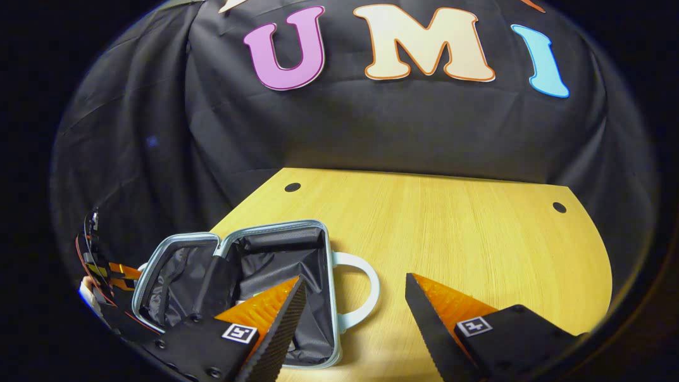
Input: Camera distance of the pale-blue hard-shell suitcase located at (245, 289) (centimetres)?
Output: 31.5
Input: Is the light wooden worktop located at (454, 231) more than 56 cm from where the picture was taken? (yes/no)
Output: no
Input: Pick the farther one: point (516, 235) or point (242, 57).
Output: point (242, 57)
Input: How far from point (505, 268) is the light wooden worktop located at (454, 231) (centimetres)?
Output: 15.1
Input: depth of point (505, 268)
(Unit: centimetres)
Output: 26.0
